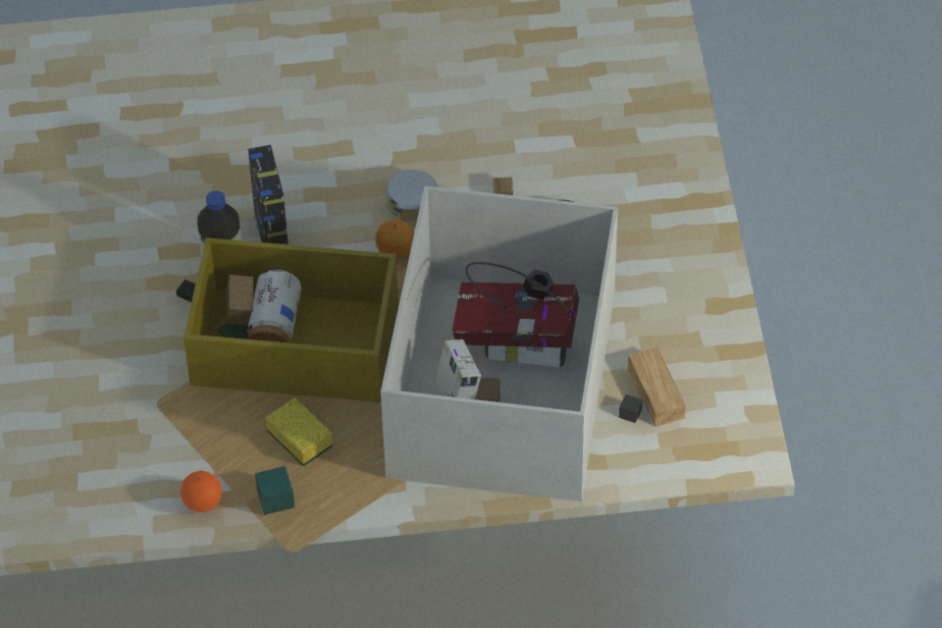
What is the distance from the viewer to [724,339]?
16.325 ft

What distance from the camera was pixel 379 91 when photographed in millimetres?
5307

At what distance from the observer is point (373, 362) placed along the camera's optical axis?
15.844 ft

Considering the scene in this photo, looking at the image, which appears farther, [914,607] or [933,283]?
[933,283]

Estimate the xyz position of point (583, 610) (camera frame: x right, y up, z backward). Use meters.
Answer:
(0.197, -0.519, -5.549)

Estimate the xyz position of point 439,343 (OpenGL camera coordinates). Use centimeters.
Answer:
(-5.0, -4.7, -497.3)

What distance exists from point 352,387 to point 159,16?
2.928 ft

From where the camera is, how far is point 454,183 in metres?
5.181

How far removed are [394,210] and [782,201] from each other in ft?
4.039

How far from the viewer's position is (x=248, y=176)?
5197 millimetres

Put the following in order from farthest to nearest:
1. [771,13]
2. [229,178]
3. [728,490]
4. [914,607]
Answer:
[771,13] → [914,607] → [229,178] → [728,490]

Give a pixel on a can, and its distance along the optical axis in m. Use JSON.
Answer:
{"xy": [407, 192], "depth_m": 5.124}

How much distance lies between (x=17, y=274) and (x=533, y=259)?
830mm

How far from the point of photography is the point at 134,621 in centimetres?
554.8

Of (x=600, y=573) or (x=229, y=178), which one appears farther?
(x=600, y=573)

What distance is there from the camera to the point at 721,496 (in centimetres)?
480.3

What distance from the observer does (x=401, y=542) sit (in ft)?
18.515

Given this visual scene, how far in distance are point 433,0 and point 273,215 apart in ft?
2.089

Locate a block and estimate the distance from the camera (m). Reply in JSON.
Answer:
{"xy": [656, 387], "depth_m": 4.877}
